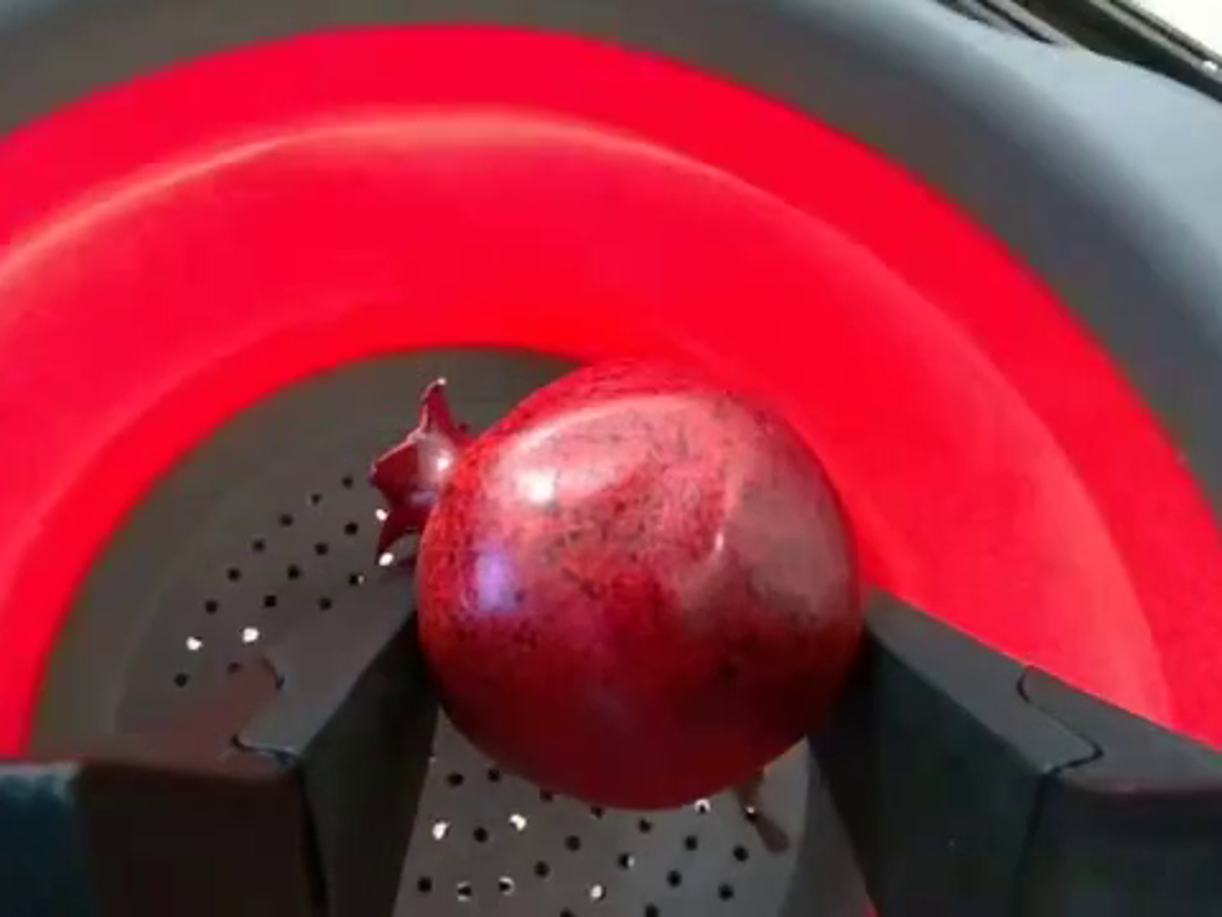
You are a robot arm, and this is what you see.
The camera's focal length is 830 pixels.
Width-wise, the dark red pomegranate comes in at 4 cm.
